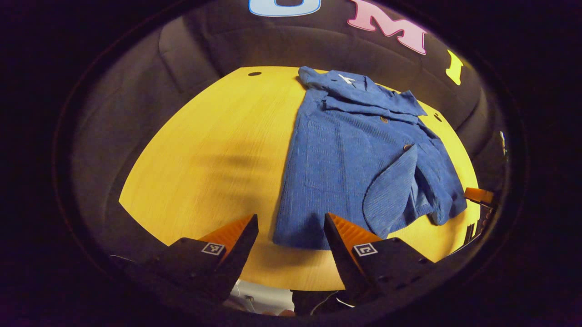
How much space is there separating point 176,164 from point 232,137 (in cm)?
13.3

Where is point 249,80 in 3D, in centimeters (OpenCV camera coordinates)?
(-14.7, -36.5, 42.8)

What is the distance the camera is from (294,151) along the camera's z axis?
0.228 m

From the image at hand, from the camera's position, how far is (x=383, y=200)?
0.578 ft

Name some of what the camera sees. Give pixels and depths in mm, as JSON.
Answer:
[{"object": "blue corduroy garment", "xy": [345, 154], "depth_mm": 227}, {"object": "yellow wooden table", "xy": [218, 154], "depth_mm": 236}]

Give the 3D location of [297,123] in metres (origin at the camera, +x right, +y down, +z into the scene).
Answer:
(0.014, -0.096, 0.267)

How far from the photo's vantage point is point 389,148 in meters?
0.233

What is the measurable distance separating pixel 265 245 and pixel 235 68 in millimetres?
834

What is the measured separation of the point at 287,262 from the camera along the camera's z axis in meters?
0.143

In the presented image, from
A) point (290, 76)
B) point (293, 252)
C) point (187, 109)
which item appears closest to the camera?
point (293, 252)

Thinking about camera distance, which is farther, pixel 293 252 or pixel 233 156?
pixel 233 156

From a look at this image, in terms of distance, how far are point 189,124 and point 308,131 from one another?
0.295 metres

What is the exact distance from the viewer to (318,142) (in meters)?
0.241

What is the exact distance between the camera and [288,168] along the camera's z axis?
213 mm

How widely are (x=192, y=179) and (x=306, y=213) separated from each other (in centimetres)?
19.4

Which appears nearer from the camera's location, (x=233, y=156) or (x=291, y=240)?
(x=291, y=240)

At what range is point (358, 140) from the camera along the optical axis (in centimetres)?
24.4

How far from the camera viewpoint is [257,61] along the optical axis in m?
0.514
